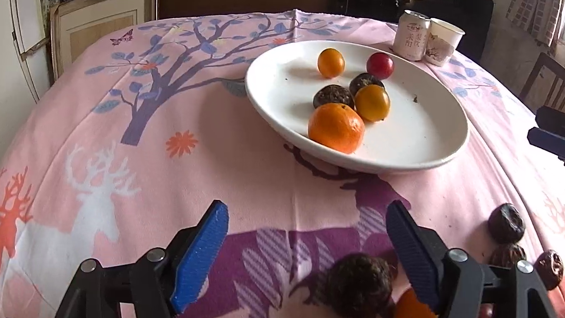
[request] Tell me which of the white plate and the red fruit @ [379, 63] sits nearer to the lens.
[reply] white plate
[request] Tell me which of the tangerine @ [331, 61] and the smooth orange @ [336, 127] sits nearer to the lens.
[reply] smooth orange
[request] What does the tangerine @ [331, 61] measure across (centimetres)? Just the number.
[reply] 3.6
